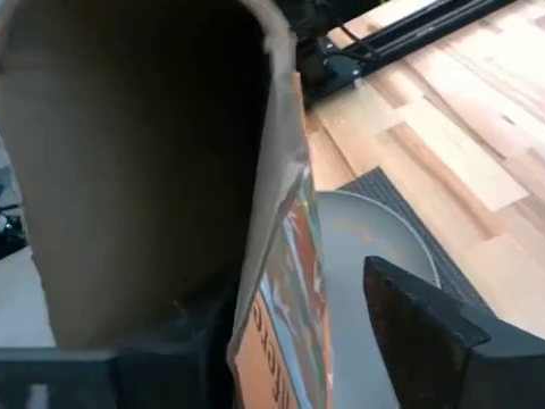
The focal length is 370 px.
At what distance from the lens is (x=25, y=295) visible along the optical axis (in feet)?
5.75

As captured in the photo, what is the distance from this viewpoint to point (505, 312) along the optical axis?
30.6 centimetres

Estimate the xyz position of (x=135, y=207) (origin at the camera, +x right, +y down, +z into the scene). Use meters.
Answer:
(-0.029, 0.001, 0.078)

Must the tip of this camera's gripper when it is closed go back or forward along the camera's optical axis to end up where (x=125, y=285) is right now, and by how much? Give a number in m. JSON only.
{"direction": "back", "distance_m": 0.033}

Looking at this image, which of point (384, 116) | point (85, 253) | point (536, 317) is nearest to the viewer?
point (85, 253)

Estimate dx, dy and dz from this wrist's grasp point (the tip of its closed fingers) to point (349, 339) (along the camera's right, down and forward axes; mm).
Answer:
(59, 104, 228)

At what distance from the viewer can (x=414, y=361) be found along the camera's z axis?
7.5 centimetres

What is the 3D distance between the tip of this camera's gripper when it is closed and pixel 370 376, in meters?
0.25

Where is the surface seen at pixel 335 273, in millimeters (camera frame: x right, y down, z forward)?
(66, 72, 383)

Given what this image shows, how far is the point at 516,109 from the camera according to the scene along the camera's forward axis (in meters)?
0.43

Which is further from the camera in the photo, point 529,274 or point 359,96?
point 359,96

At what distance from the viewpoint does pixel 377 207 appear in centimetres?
40.3

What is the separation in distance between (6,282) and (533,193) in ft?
7.40

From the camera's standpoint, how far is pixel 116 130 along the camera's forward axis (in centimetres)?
7.2

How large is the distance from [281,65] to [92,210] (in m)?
0.04

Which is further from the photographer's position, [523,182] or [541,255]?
[523,182]

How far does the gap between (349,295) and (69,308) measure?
0.33 metres

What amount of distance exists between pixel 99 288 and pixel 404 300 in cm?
6.2

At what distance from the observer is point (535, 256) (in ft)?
1.07

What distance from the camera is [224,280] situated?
0.09 metres

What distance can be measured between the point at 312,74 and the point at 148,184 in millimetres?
528

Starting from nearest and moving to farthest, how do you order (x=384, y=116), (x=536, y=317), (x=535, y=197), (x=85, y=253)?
(x=85, y=253)
(x=536, y=317)
(x=535, y=197)
(x=384, y=116)

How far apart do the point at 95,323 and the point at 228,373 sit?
0.03 metres

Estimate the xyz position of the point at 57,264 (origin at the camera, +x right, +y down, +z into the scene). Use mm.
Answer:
(-37, 10, 63)

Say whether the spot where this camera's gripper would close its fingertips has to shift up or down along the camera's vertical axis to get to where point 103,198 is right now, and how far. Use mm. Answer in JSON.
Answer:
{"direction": "up", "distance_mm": 21}

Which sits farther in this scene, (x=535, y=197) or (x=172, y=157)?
(x=535, y=197)

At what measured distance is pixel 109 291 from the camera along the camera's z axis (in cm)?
7.3
